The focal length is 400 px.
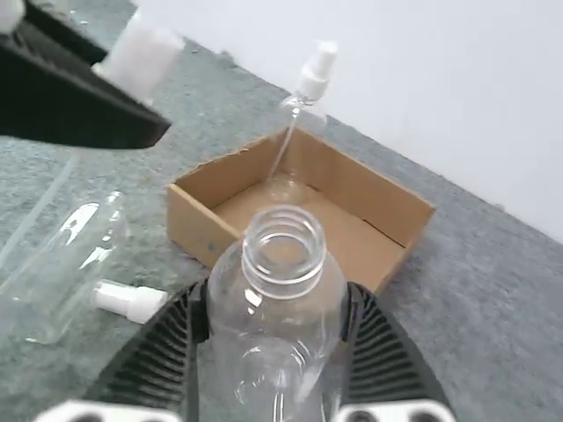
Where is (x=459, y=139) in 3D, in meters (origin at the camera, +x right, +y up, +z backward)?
(0.194, 0.083, -0.456)

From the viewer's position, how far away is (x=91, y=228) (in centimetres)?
30.4

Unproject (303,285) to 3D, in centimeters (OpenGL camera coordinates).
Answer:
(0.4, -2.1, -11.2)

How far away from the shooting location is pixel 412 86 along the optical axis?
0.460 meters

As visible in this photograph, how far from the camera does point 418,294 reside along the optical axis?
1.088ft

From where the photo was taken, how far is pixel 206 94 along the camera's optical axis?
1.639ft

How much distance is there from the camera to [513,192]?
44.7 cm

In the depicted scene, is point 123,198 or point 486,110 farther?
point 486,110

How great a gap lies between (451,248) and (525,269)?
0.249 feet

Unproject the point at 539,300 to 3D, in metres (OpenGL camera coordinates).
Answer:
(0.226, -0.081, -0.361)

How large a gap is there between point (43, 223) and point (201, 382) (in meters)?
0.171

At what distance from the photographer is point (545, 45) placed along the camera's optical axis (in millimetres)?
373

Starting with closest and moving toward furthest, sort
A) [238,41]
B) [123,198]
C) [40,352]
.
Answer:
[40,352]
[123,198]
[238,41]

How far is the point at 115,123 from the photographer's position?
0.142 metres

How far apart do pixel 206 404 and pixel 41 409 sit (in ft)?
0.281

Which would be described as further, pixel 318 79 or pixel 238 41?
pixel 238 41

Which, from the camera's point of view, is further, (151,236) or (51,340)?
(151,236)

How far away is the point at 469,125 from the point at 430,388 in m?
0.421

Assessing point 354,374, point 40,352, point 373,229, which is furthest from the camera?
point 373,229

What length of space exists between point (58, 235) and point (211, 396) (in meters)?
0.165

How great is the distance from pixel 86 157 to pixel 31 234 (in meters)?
0.099

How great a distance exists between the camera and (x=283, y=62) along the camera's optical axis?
0.542 metres

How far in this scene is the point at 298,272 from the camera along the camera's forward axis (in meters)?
0.111
